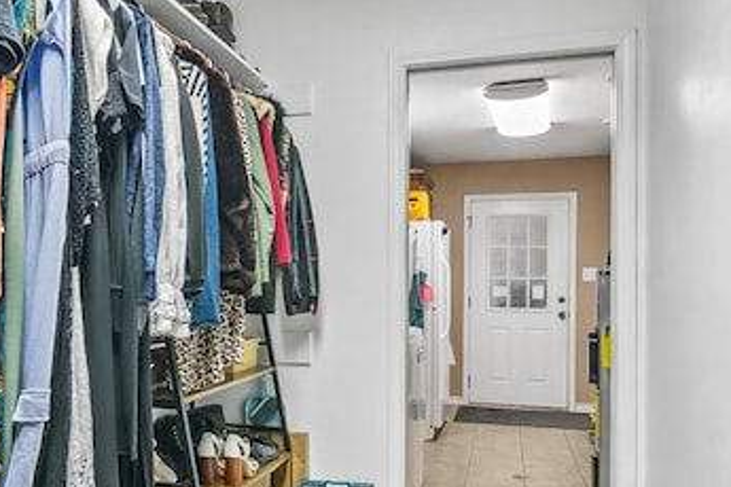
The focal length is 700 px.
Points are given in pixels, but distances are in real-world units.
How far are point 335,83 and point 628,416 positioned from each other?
1.63m

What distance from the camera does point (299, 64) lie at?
2843 mm

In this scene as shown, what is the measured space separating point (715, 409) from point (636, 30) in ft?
4.73

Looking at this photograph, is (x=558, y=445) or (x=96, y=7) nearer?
(x=96, y=7)

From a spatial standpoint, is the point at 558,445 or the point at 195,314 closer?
the point at 195,314

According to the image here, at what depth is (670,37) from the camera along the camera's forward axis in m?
2.24

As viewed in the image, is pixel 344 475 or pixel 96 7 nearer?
pixel 96 7

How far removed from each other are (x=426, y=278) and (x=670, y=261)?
250 cm

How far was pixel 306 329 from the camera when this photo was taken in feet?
9.03

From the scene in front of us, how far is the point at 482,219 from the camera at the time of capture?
684cm

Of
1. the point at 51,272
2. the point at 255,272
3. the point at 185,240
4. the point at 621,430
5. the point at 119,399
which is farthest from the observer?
the point at 621,430

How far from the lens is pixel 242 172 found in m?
1.99

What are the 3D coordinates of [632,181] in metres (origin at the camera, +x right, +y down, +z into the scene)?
(0.89, -0.20, 2.53)

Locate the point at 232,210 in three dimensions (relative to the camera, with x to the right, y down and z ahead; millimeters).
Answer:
(-385, -92, 1970)

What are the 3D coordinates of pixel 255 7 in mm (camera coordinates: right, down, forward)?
(-461, -953, 2903)

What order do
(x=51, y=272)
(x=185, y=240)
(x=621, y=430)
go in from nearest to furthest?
(x=51, y=272) → (x=185, y=240) → (x=621, y=430)

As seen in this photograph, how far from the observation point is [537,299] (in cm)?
678

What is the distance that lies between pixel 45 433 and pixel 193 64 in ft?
3.81

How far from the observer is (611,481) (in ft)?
8.33

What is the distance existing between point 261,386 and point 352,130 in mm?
1114

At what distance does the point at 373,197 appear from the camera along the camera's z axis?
275 cm

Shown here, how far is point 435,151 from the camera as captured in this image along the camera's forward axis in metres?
6.38

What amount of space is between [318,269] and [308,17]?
1002mm
